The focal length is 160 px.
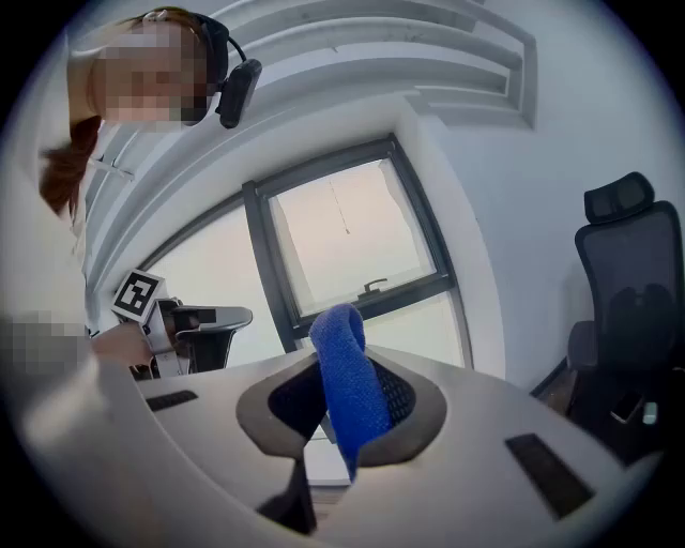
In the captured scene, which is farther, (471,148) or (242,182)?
(242,182)

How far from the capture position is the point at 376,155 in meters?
0.781

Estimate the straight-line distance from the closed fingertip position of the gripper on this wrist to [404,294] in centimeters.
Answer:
69.3

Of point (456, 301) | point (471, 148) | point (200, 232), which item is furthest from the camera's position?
point (200, 232)

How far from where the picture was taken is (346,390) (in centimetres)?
6.4

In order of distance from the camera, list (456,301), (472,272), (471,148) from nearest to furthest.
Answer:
(471,148) → (472,272) → (456,301)

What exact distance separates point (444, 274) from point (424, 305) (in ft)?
0.613

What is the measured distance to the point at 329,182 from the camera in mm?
840

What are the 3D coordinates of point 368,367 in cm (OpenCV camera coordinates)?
(1.2, 4.9, 7.3)

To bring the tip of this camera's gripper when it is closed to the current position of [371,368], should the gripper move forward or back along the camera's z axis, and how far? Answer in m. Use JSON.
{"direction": "back", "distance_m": 0.033}

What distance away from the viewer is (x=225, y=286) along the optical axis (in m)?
0.856

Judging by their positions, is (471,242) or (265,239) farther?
(265,239)

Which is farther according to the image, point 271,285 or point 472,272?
point 271,285

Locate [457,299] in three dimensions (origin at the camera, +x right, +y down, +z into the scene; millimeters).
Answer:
(568, 152, 708)

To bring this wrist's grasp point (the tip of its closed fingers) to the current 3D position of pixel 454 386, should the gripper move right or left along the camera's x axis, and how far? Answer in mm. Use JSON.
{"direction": "right", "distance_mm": 52}

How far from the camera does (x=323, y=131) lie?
0.658 meters

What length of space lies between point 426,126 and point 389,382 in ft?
2.809

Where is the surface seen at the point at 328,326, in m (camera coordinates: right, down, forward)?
(-0.009, 0.033, 0.088)

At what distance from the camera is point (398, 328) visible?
2.544 ft

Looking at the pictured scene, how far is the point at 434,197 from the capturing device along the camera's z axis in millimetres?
689

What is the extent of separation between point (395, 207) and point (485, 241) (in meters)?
0.477

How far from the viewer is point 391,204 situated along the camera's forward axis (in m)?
0.815

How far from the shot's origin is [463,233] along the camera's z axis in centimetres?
56.8

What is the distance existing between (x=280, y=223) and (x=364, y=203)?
1.557ft

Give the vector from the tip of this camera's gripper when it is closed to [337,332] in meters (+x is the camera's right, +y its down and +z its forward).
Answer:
(0.003, -0.018, -0.022)

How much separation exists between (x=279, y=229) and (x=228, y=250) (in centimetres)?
36.1

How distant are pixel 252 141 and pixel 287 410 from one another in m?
0.937
